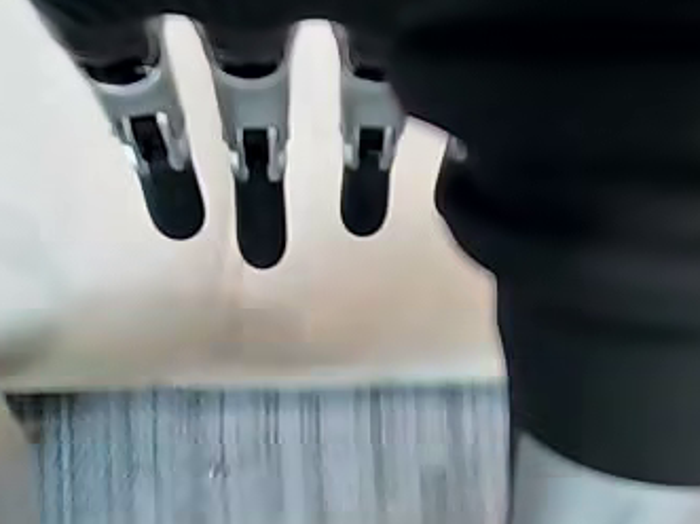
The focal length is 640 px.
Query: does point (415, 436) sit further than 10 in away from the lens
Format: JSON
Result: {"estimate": true}
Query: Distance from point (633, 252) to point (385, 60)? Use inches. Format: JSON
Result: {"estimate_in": 1.3}
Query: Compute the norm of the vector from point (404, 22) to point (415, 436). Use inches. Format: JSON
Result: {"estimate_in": 25.1}
